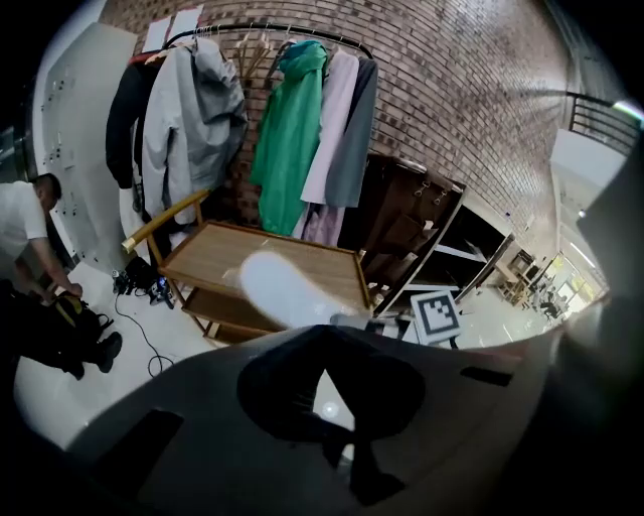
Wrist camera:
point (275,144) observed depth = 0.433 meters
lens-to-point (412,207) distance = 0.531 meters
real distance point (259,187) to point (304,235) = 0.455 meters
